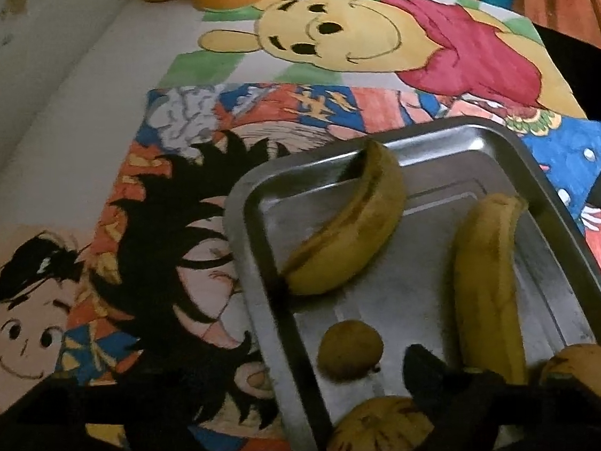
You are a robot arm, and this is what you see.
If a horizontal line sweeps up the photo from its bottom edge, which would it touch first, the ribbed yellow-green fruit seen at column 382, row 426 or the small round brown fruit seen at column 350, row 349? the ribbed yellow-green fruit
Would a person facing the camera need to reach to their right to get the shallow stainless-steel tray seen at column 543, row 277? no
